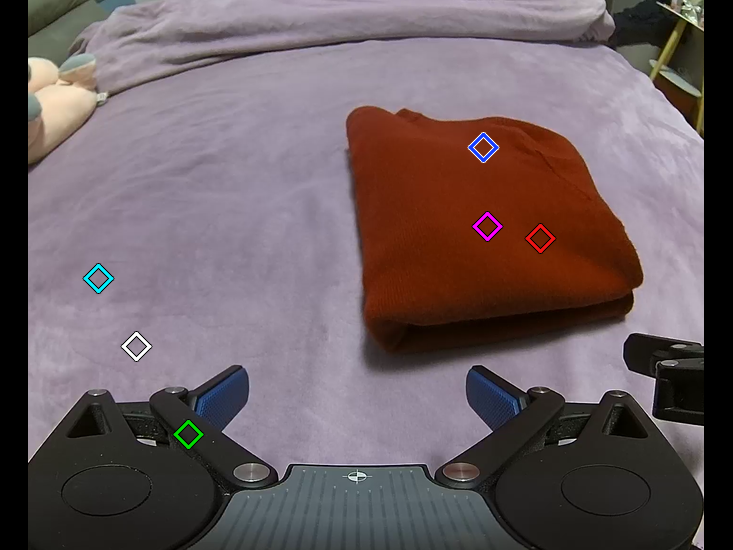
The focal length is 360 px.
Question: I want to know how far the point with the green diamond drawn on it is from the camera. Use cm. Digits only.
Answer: 6.9

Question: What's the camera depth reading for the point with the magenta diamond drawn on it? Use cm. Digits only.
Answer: 23.2

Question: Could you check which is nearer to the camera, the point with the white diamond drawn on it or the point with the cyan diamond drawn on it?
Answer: point with the white diamond drawn on it

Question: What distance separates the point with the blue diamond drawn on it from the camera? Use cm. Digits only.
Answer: 30.4

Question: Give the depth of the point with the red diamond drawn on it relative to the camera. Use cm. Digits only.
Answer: 23.3

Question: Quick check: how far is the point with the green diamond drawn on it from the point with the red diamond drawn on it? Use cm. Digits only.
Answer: 24.3

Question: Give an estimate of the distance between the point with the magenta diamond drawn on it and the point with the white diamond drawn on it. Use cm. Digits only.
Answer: 29.9

